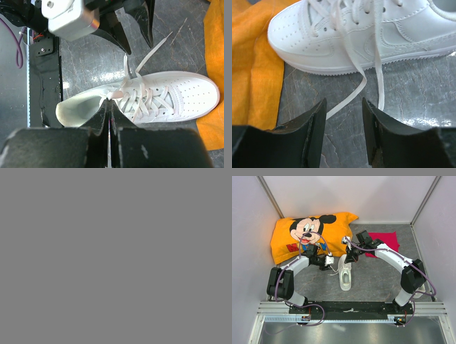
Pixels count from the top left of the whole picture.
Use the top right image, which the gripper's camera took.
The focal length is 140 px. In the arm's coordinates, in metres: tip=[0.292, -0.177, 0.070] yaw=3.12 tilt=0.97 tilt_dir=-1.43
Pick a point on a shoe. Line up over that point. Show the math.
Shoe: pixel (347, 46)
Going straight down, the gripper lands at: (353, 99)
Error right in the image ~ 0.004 m
Error up in the image ~ 0.062 m
Image right, in the arm's axes = (cos(yaw), sin(yaw)) = (cos(3.12), sin(3.12)) = (-1.000, 0.022)
Image up, in the arm's axes = (-sin(yaw), cos(yaw)) = (-0.022, -1.000)
Move = error right * image right + error up * image up = 0.004 * (-1.000, 0.022) + 0.062 * (-0.022, -1.000) = (-0.005, -0.062) m
New position = tip + move = (0.292, -0.177) + (-0.005, -0.062) = (0.287, -0.239) m
Distance to move = sqrt((-0.005)**2 + (-0.062)**2) = 0.062 m
Lined up already (within 0.02 m)? 0.062 >= 0.02, so no
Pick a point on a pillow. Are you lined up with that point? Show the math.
Pillow: pixel (257, 63)
Going straight down, the gripper lands at: (353, 99)
Error right in the image ~ -0.138 m
Error up in the image ~ 0.054 m
Image right, in the arm's axes = (cos(yaw), sin(yaw)) = (cos(3.12), sin(3.12)) = (-1.000, 0.022)
Image up, in the arm's axes = (-sin(yaw), cos(yaw)) = (-0.022, -1.000)
Move = error right * image right + error up * image up = -0.138 * (-1.000, 0.022) + 0.054 * (-0.022, -1.000) = (0.137, -0.057) m
New position = tip + move = (0.292, -0.177) + (0.137, -0.057) = (0.429, -0.234) m
Distance to move = sqrt(0.137**2 + (-0.057)**2) = 0.148 m
Lined up (within 0.02 m)? 0.148 >= 0.02, so no
